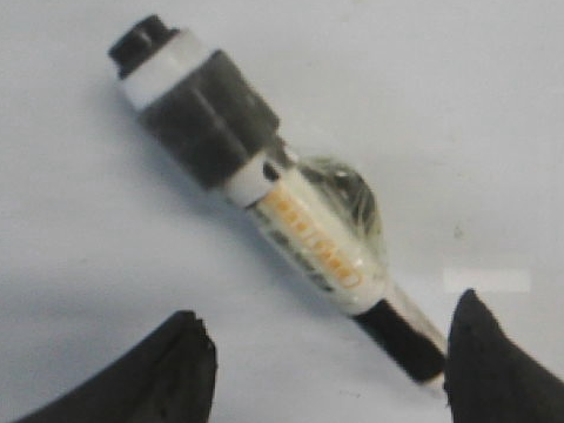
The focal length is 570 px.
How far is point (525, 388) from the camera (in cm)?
8.6
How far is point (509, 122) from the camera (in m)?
0.14
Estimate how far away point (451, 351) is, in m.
0.12
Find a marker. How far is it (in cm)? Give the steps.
Pixel: (313, 207)
Endpoints: (123, 36), (402, 292)
Size in the image = √((402 - 123)² + (292 - 36)²) = 379 px
True size ≈ 8.7 cm
Depth = focal length × true size / size in the image = 570 × 8.7 / 379 = 13.1 cm
